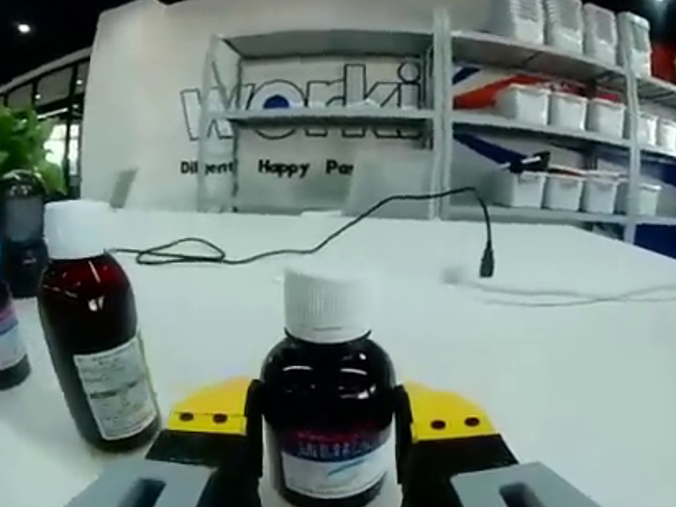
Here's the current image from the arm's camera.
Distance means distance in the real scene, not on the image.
Query: Determine the distance from the spot at pixel column 192, row 427 to the spot at pixel column 378, row 504.
Result: approx 0.09 metres
Query: I'm wondering how far the spot at pixel column 589, row 69 is from the spot at pixel column 122, row 146.
Result: I'd say 3.80 metres.
Query: quick check: the spot at pixel column 575, row 220 or the spot at pixel column 122, row 146 closer to cam?
Result: That's the spot at pixel column 575, row 220.
